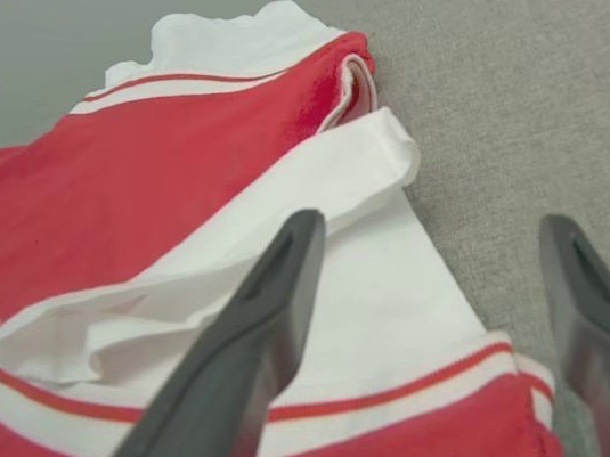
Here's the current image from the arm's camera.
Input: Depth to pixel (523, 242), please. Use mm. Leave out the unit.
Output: 154
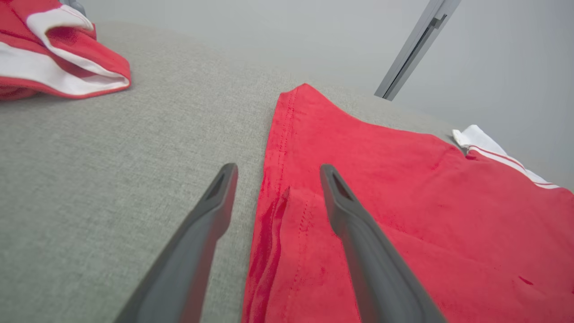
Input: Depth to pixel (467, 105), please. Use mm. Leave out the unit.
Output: 658
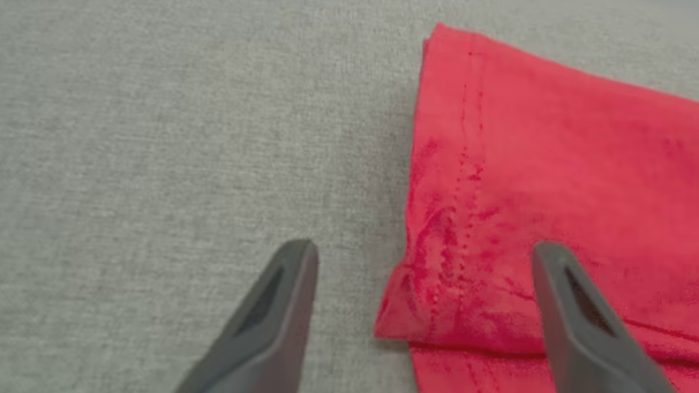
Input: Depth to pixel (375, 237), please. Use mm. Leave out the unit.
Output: 156
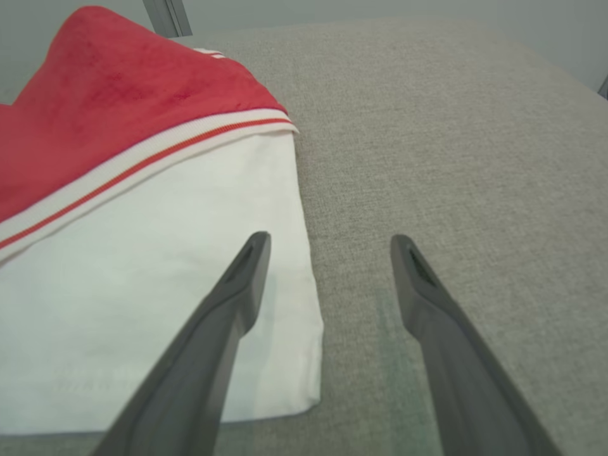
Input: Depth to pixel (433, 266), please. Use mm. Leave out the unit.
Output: 126
